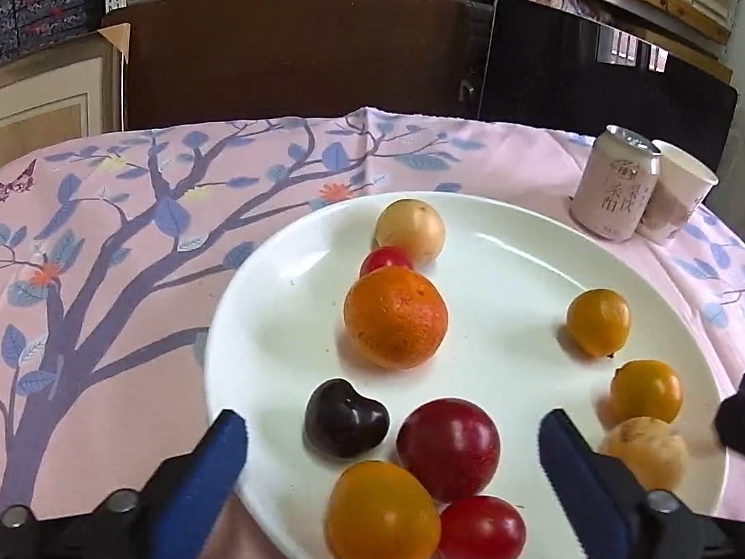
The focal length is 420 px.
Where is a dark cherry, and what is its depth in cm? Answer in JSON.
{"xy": [344, 418], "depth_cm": 14.9}
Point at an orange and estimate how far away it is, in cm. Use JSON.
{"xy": [394, 316], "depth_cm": 17.3}
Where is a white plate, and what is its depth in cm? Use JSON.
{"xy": [507, 279], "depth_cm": 25.8}
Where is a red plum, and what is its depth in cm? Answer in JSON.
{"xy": [448, 448], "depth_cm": 13.6}
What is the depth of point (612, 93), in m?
0.925
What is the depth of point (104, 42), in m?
0.648
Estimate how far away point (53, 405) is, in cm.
15.6
